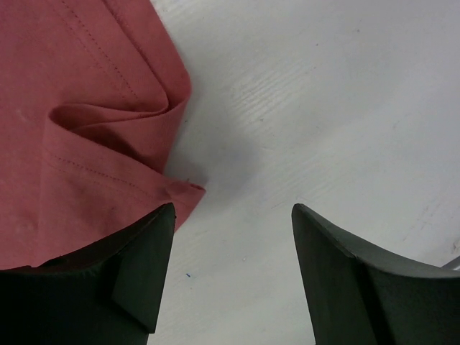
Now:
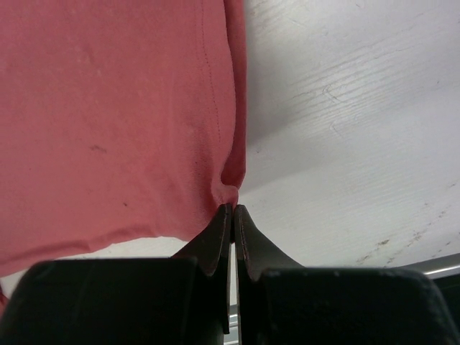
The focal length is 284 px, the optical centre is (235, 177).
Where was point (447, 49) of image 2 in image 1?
[389, 152]
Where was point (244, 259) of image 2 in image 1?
on the gripper
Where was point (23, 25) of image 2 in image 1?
out of view
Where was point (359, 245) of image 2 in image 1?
hidden
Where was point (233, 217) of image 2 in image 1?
on the gripper
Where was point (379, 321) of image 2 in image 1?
on the gripper
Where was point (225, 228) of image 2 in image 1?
on the gripper
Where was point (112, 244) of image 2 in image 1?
out of view
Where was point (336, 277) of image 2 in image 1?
on the gripper
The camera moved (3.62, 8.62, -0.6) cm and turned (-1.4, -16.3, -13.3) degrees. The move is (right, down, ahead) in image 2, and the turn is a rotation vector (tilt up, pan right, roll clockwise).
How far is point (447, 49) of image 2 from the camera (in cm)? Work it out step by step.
Match in image 1: (389, 152)
Lens distortion: small
Without the rotation = (389, 152) rotated by (1.4, 16.3, 13.3) degrees = (519, 194)
Shift in y = 194 - 49 = 145 px
Pixels from centre = 194 - 177 = 17 px
Depth = (focal length * move down - pixels from centre * move ahead) / shift = (284 * 8.62 - 17 * (-0.6)) / 145 = (2448.08 - (-10.2)) / 145 = 2458.28 / 145 = 17.0 cm
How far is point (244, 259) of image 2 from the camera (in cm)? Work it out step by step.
Match in image 1: it moves with the camera, so can't triangulate
Depth ≈ 7.9 cm
